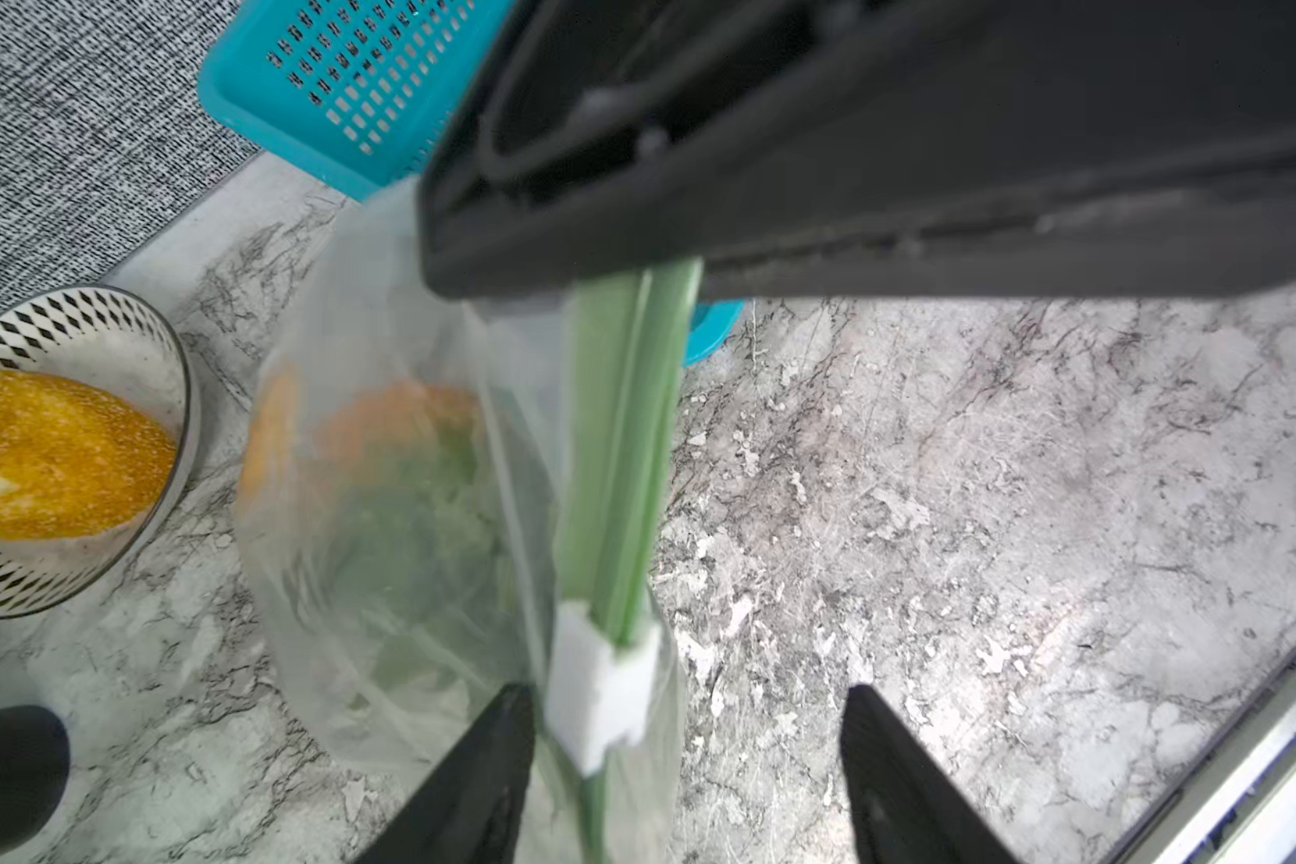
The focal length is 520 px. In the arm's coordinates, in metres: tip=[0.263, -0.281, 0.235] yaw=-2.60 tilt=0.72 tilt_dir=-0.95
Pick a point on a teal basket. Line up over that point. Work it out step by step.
Teal basket: pixel (341, 64)
Where the gripper would land: (702, 602)
Offset right in the picture ≈ -0.231 m
Offset up in the picture ≈ 0.316 m
Picture right, in the arm's axes = (cos(yaw), sin(yaw)) = (cos(-2.60), sin(-2.60)) = (-0.857, -0.516)
Picture up, in the arm's axes = (-sin(yaw), cos(yaw)) = (0.516, -0.857)
Move = offset right · picture right + offset up · picture up = -0.231 · (-0.857, -0.516) + 0.316 · (0.516, -0.857) = (0.361, -0.152) m
Target = tip + move = (0.263, -0.281) + (0.361, -0.152) = (0.624, -0.433) m
Distance to move = √(0.361² + (-0.152)²) = 0.392 m
Already lined up (within 0.02 m)? 0.392 ≥ 0.02, so no
